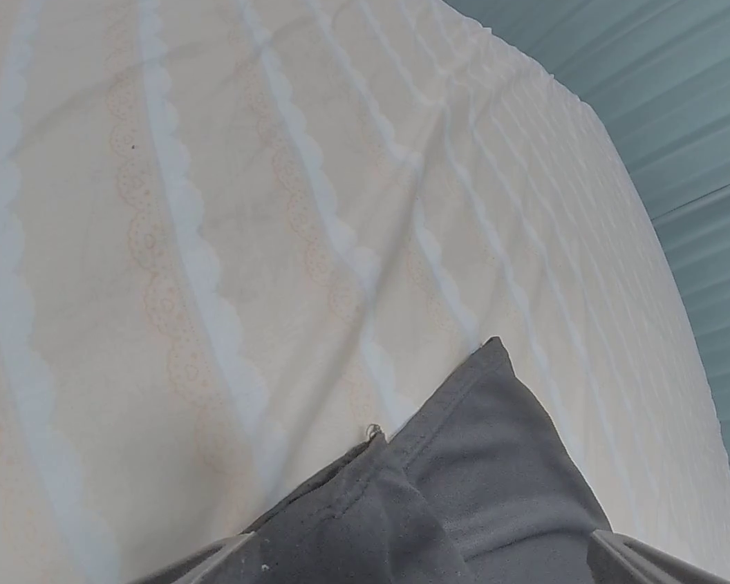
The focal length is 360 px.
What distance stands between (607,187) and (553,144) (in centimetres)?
26.2

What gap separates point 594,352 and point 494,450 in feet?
0.743

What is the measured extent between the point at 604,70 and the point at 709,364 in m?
1.362

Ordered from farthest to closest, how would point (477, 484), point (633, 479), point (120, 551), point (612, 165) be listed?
point (612, 165)
point (633, 479)
point (477, 484)
point (120, 551)

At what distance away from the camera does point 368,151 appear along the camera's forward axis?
24.5 centimetres

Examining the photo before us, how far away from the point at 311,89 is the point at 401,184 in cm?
9.2

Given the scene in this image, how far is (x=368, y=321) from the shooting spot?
7.49 inches

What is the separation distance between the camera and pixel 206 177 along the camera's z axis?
0.171m

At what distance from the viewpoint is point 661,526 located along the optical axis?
0.313 meters

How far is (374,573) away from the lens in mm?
122

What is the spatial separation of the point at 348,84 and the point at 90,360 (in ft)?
0.832

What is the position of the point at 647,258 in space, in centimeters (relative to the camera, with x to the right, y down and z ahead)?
(66.0, -10.9, 70.2)

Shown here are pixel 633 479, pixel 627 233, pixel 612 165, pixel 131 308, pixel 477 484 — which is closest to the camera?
pixel 131 308

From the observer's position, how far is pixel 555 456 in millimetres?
221

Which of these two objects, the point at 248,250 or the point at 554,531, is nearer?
the point at 248,250

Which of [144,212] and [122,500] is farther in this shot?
[144,212]

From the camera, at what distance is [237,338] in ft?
0.492

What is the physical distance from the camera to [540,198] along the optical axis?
396 mm

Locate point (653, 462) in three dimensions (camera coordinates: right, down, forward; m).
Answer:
(0.388, 0.217, 0.348)

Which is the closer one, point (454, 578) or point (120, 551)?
point (120, 551)

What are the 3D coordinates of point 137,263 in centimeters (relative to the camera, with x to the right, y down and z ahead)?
(-9.3, -1.5, 13.9)

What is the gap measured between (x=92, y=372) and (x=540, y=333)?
0.304m

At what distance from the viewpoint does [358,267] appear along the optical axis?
0.199m
